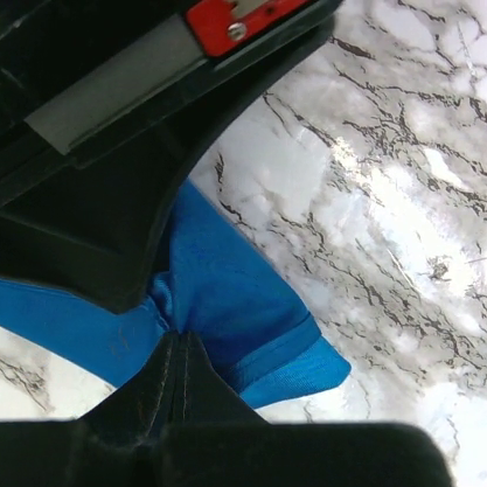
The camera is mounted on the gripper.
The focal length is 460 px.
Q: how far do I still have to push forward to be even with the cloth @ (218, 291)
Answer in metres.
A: 0.013 meters
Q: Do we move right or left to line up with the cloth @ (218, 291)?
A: right
